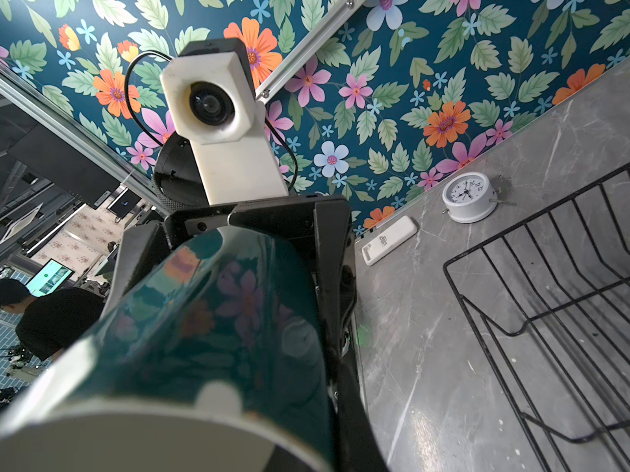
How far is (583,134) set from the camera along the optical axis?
1.414 feet

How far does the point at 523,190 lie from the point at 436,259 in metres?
0.184

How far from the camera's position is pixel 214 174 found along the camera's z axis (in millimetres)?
159

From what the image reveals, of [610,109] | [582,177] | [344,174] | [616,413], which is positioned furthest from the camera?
[344,174]

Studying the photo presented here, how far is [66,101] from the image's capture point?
22.57 inches

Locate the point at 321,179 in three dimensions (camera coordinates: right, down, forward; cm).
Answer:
(2.1, -13.8, 67.7)

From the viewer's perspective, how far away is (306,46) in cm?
48.2

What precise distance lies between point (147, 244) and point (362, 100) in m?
0.547

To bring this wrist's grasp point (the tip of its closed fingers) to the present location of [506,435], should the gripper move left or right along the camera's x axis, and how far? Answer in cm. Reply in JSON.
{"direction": "right", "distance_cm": 21.6}

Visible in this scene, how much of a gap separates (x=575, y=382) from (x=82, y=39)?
0.913 m

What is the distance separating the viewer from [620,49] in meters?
0.497

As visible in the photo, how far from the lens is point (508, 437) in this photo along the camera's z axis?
29.9cm

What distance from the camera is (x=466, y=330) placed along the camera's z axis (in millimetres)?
391

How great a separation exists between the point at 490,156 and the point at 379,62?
297mm

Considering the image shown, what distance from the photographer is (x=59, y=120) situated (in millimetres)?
579

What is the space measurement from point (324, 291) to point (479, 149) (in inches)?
26.91

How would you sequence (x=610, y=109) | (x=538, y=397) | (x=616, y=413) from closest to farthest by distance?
(x=616, y=413), (x=538, y=397), (x=610, y=109)

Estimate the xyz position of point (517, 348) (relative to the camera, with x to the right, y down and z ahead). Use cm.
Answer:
(26.2, 13.6, 33.6)

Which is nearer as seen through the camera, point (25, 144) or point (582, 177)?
point (582, 177)

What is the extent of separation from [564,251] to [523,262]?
4.9 centimetres

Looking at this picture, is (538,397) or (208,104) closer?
(208,104)

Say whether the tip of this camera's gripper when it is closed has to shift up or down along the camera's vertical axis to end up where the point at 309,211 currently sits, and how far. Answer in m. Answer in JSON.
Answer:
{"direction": "up", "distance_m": 0.062}

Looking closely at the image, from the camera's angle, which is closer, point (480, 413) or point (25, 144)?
point (480, 413)

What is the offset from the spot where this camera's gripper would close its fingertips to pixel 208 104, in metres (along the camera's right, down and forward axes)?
(-0.056, -0.110, 0.037)

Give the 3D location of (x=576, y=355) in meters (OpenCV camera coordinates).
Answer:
(0.299, 0.128, 0.295)

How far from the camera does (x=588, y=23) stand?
475 millimetres

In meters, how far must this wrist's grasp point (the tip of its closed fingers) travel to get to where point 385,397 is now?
0.389
